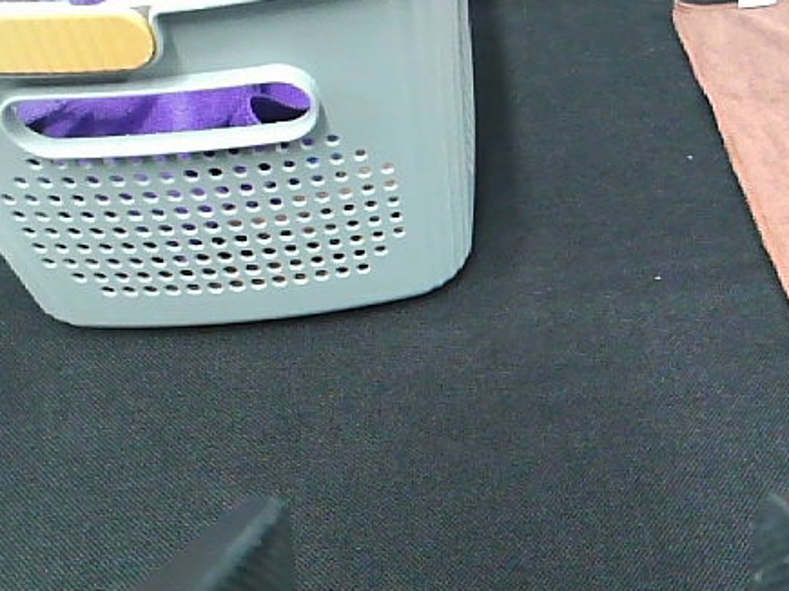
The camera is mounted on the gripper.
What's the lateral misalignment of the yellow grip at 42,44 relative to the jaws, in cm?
left by 16.7 cm
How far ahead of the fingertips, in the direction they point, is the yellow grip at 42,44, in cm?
around 23.9 cm
